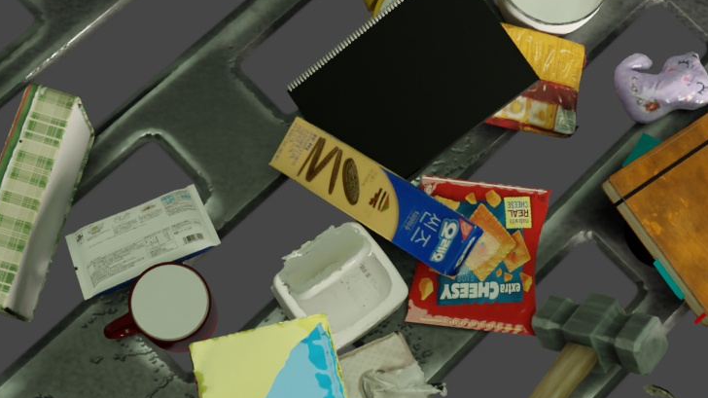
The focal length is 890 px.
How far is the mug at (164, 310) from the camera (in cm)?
82.4
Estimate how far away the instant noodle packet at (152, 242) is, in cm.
84.9
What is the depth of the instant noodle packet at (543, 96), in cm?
89.5
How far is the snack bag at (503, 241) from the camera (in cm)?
87.5
